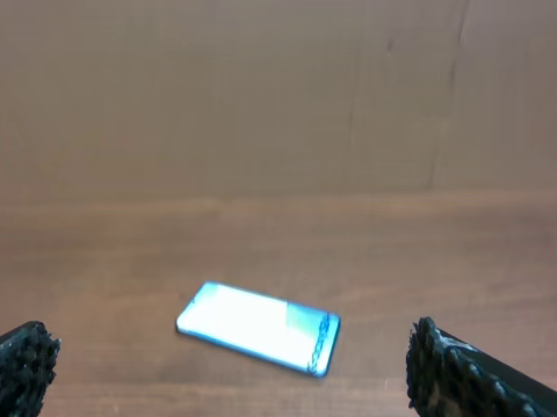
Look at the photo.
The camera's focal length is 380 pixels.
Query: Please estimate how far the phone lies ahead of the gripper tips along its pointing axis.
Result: around 21.8 centimetres
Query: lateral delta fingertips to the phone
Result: right 2.3 centimetres
